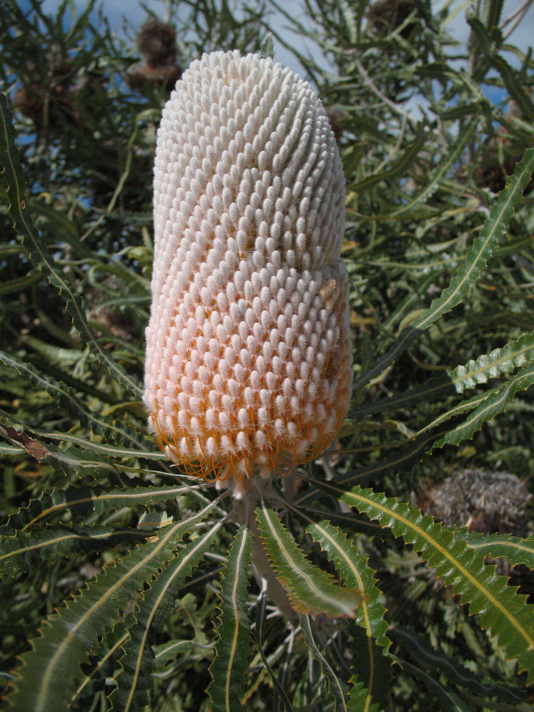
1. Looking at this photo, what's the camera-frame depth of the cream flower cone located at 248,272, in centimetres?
19.9
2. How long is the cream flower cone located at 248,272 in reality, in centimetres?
14.0
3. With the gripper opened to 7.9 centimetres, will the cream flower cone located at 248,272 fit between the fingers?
yes
